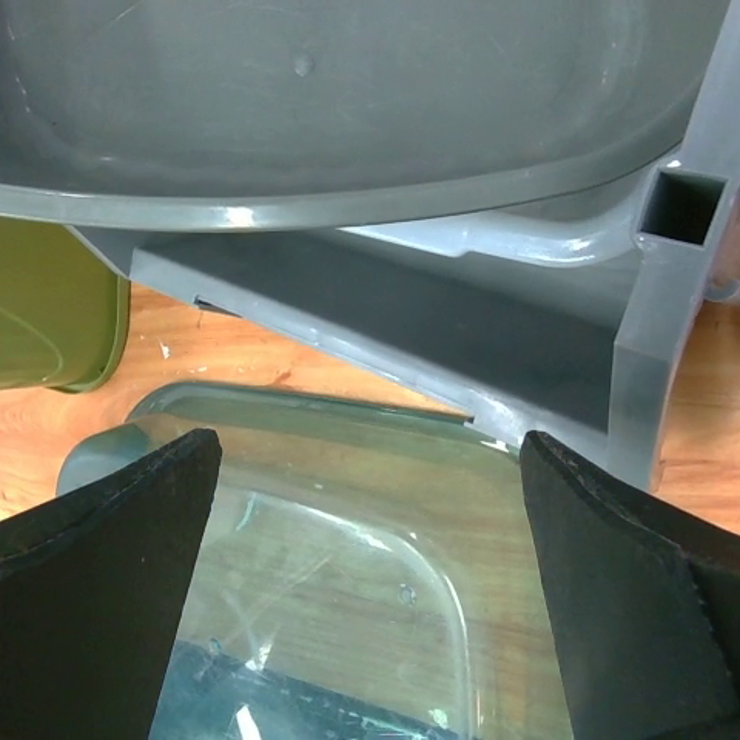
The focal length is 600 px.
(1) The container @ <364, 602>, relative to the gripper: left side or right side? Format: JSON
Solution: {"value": "left"}
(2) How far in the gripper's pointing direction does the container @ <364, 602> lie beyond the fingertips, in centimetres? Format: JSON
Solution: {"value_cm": 4.7}
